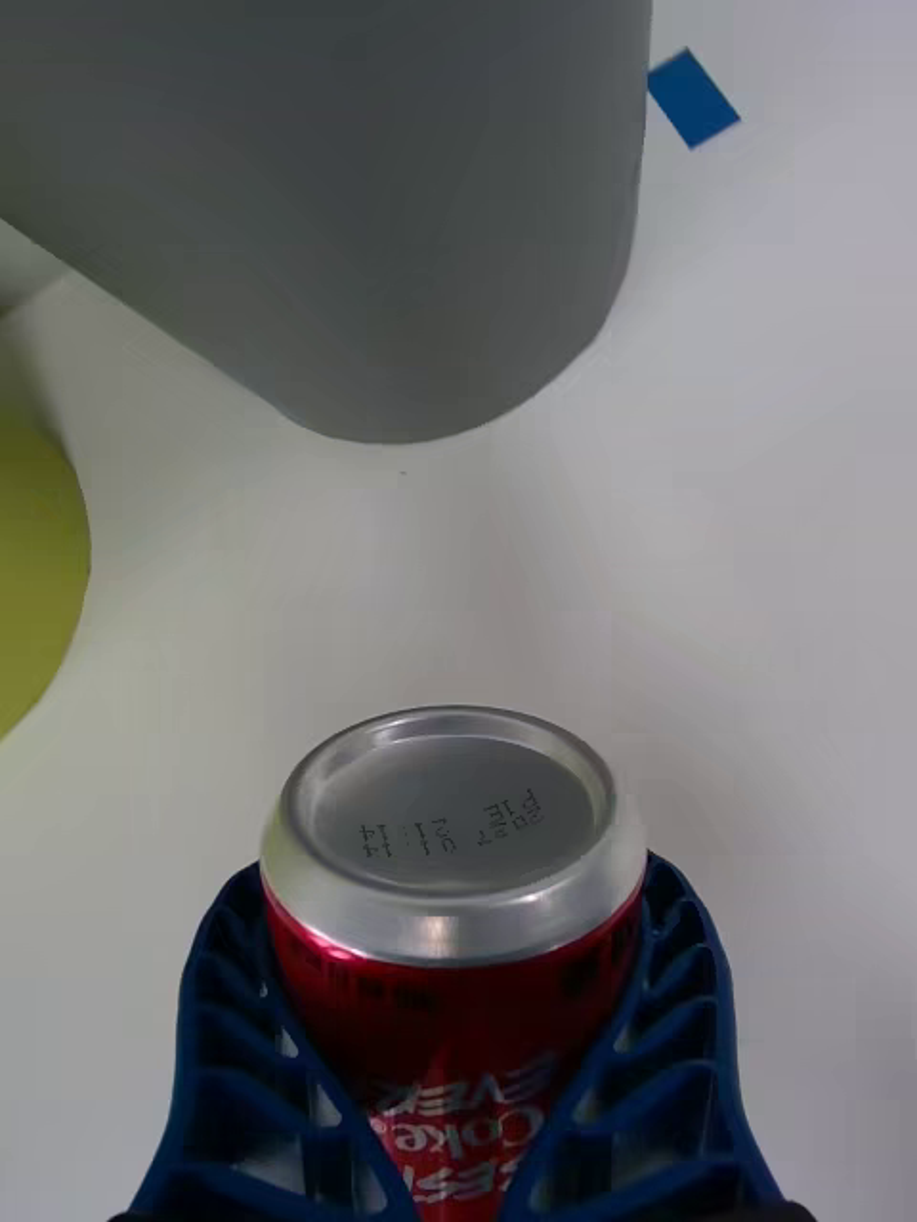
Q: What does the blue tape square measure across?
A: About 1.8 centimetres
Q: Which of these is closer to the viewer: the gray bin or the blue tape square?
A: The gray bin
